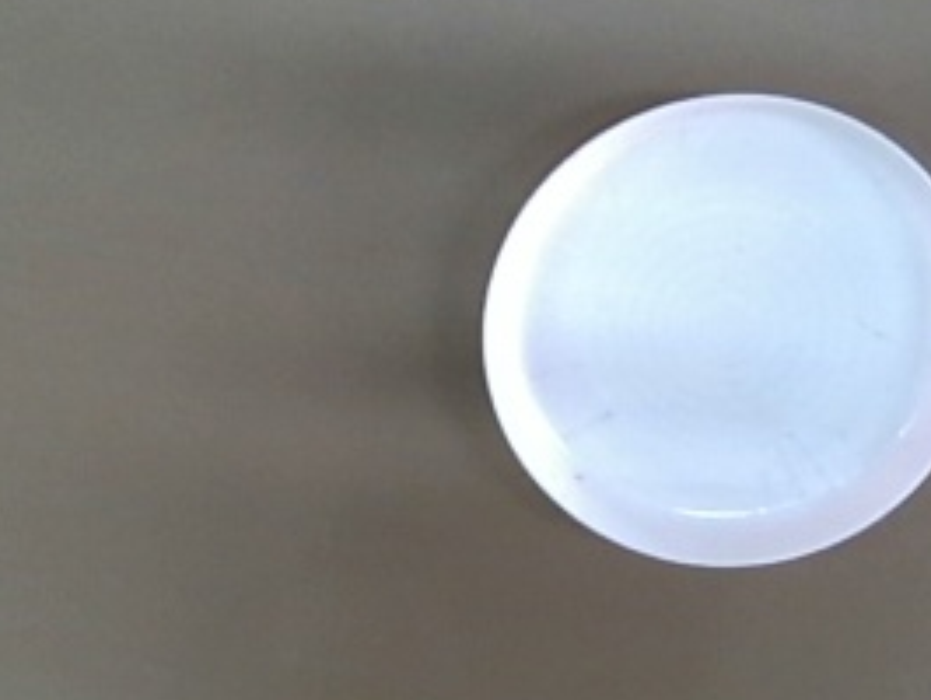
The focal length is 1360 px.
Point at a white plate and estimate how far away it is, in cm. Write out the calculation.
Position in the image: (740, 288)
Edge pixels: (733, 96), (733, 565)
Apparent size = 565 - 96 = 469 px
True size ≈ 18.4 cm
Distance = focal length × true size / apparent size = 1360 × 18.4 / 469 = 53.4 cm
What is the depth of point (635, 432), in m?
0.54
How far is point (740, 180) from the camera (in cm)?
50.2
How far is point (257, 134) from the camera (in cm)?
51.1
